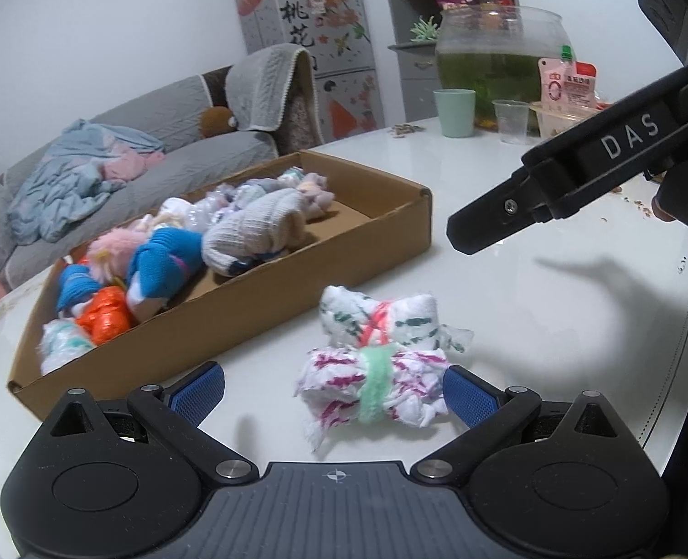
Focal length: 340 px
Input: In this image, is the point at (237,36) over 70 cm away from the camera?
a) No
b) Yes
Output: b)
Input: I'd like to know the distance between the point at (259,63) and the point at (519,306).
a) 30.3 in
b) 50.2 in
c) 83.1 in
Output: b)
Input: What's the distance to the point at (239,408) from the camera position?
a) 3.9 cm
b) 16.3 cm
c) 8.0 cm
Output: b)
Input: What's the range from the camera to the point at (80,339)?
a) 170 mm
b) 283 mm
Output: a)
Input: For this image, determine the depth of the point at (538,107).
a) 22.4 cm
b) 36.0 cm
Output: b)
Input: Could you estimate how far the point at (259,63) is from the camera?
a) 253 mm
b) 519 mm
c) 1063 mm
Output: c)
